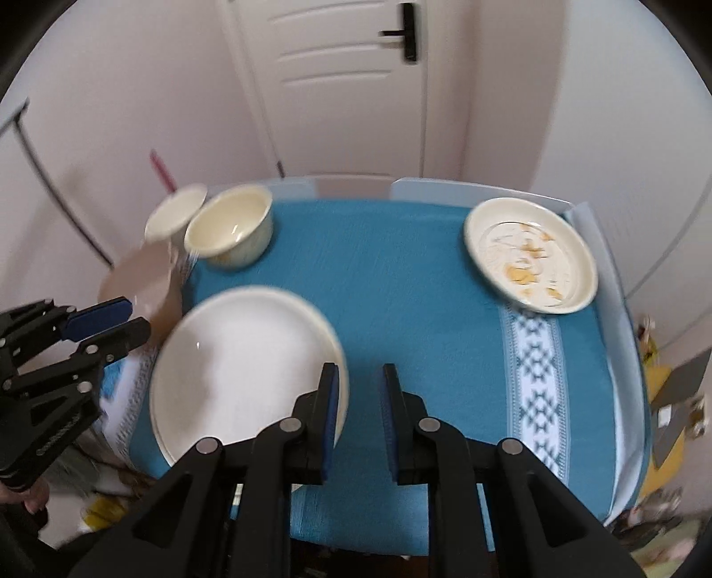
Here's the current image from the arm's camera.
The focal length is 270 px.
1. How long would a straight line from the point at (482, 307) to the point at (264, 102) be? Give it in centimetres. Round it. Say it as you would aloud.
one hundred thirty-five centimetres
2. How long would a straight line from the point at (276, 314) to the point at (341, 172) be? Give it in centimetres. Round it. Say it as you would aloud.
one hundred twenty-eight centimetres
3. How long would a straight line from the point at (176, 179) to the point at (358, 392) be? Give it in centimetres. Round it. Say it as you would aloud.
one hundred one centimetres
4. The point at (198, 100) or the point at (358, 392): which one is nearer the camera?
the point at (358, 392)
